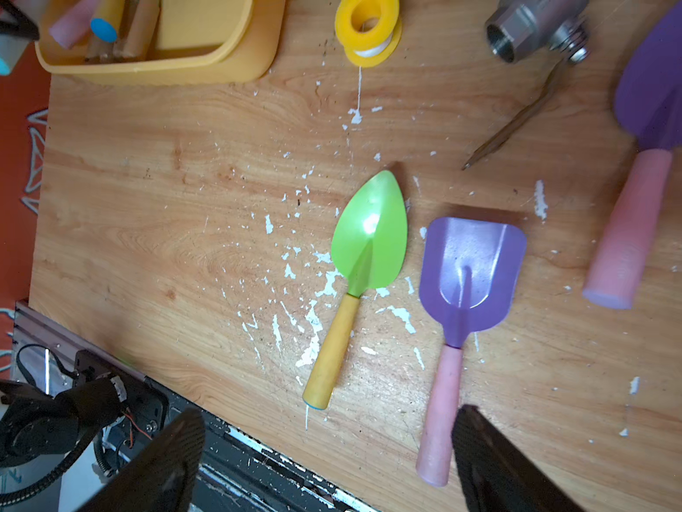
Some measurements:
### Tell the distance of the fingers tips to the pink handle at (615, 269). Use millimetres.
210

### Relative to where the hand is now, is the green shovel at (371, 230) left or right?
right

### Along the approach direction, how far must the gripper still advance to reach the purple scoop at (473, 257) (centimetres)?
15.4

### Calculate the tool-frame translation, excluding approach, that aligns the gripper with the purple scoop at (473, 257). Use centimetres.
11.7 to the right; 2.1 down

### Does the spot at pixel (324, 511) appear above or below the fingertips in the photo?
below

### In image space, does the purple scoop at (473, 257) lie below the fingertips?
no

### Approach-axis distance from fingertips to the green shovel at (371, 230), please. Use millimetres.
199

